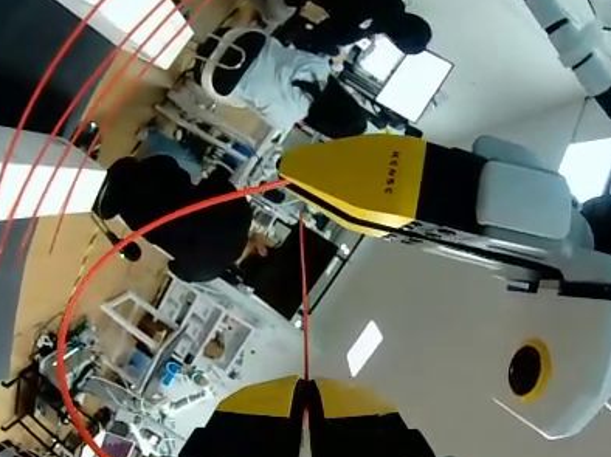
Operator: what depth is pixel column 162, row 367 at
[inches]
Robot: I'd estimate 110.0 in.
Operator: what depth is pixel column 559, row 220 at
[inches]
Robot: I'd estimate 3.0 in.
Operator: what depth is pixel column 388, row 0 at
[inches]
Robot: I'd estimate 44.0 in.
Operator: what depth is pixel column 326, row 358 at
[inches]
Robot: I'd estimate 177.3 in.
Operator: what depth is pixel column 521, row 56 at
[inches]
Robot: I'd estimate 86.8 in.
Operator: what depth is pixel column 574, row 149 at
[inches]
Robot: I'd estimate 76.0 in.
